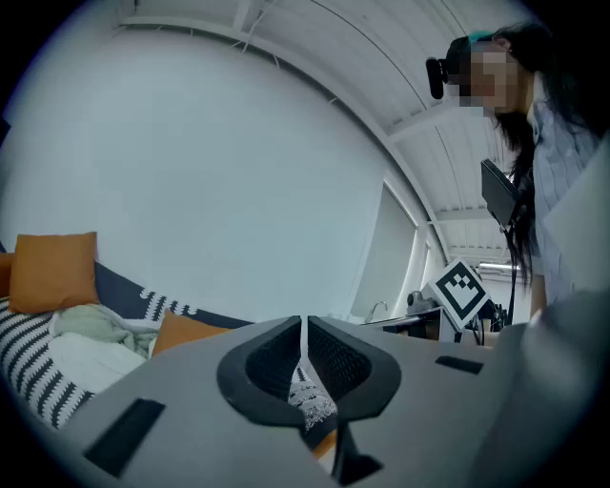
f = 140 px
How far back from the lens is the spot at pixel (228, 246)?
73.0 centimetres
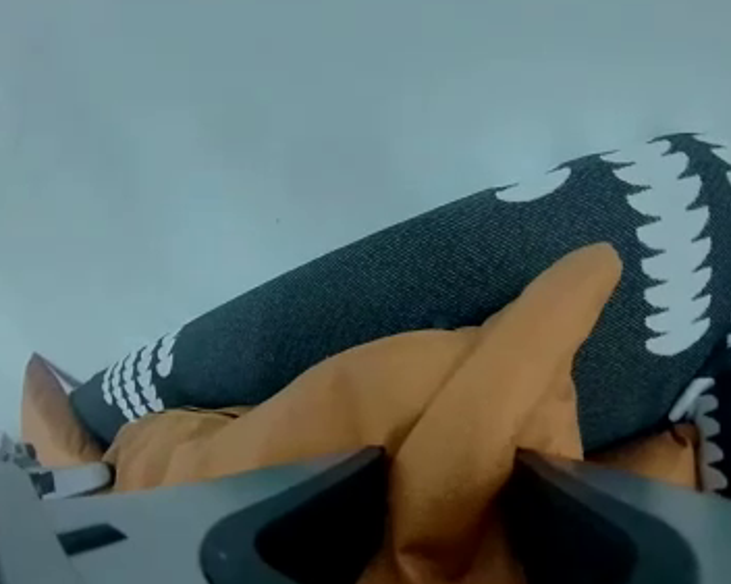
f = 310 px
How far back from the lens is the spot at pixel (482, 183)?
18.6 centimetres
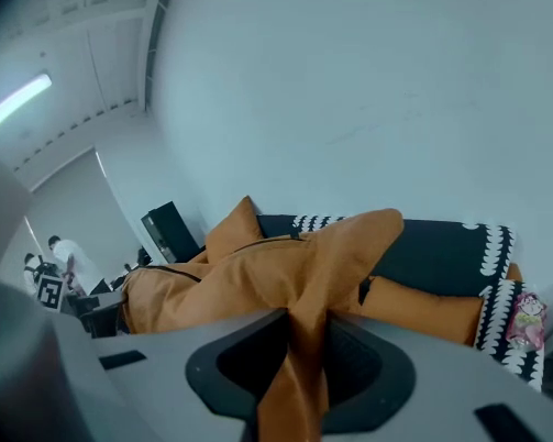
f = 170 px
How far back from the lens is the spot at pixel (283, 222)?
86.4 centimetres
